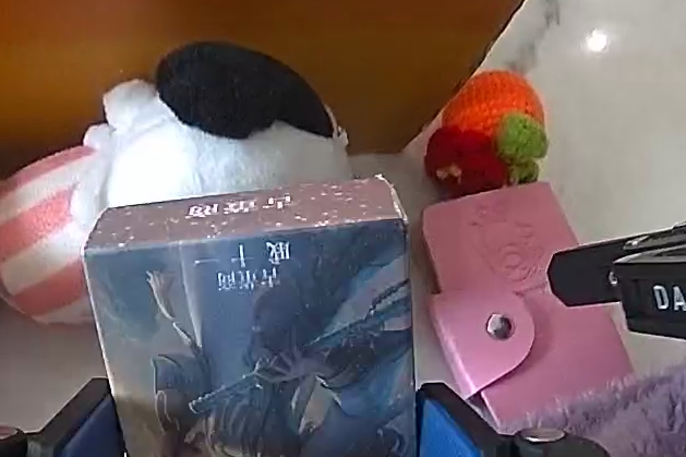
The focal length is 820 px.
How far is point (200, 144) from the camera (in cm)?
18.2
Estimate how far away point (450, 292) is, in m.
0.249
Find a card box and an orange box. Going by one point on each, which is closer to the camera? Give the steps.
Card box: pixel (260, 392), depth ≈ 12.5 cm
Orange box: pixel (11, 52), depth ≈ 18.6 cm
Comparison: 12.5 < 18.6
Closer to the camera: card box
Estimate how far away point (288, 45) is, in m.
0.208
